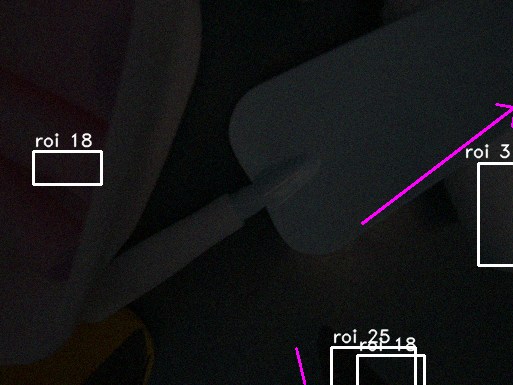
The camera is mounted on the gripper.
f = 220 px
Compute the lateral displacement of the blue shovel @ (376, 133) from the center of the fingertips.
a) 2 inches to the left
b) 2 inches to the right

b

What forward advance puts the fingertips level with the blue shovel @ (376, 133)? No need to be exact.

1 inch

